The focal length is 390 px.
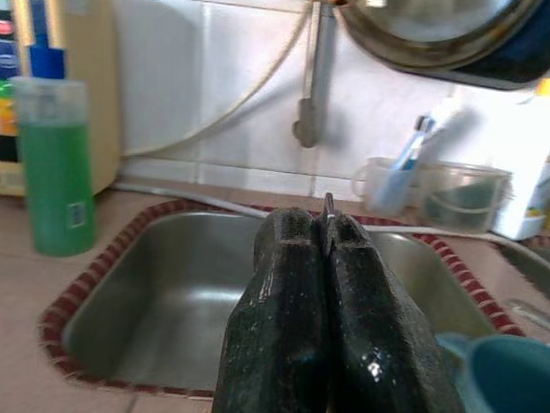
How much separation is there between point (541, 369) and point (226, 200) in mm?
461

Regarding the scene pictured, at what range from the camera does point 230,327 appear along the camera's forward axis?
2.56 inches

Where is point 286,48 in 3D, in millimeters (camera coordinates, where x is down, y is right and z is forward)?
(-208, 16, 497)

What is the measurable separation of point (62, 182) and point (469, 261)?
1.579ft

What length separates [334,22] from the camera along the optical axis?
55.0 centimetres

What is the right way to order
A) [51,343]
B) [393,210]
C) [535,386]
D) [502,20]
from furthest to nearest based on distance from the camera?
[393,210], [502,20], [51,343], [535,386]

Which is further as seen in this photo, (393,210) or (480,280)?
(393,210)

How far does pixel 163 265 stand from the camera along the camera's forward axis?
540 mm

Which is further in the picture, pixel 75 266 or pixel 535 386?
pixel 75 266

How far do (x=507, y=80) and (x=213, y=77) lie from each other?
437 mm

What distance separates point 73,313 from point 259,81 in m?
0.37

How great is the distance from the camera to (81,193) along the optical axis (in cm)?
39.1

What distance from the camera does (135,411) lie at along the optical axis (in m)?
0.25

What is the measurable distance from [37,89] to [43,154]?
2.30 inches

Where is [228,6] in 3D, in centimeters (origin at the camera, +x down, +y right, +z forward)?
(-29.2, -6.8, 55.1)

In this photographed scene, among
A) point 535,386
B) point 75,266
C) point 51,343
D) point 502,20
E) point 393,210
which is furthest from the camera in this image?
point 393,210

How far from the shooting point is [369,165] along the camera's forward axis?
1.926ft

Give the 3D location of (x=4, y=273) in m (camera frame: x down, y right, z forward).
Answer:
(0.063, -0.254, 0.365)

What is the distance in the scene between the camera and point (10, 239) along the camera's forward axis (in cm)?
42.0

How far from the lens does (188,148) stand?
2.045ft

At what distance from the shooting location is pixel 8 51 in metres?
0.40

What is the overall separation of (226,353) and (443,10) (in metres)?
0.54

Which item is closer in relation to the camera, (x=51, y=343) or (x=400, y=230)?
(x=51, y=343)
